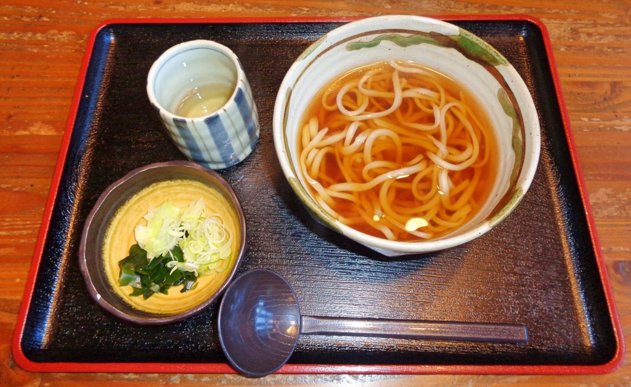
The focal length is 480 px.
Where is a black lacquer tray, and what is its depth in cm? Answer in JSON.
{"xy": [309, 254], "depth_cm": 35.0}
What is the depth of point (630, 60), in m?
0.44
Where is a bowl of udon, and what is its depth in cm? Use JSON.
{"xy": [405, 134], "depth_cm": 35.5}
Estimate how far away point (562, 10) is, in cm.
46.0
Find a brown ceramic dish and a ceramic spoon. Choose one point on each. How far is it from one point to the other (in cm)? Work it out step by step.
Brown ceramic dish: at (109, 214), depth ≈ 34.0 cm
Ceramic spoon: at (281, 325), depth ≈ 32.1 cm
Gap in the image plane ≈ 14.4 cm
Depth gap = 34.0 − 32.1 = 1.9 cm
Total distance = √(gap in the image plane² + depth gap²) = √(14.4² + 1.9²) = 14.5 cm
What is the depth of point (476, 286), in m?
0.34
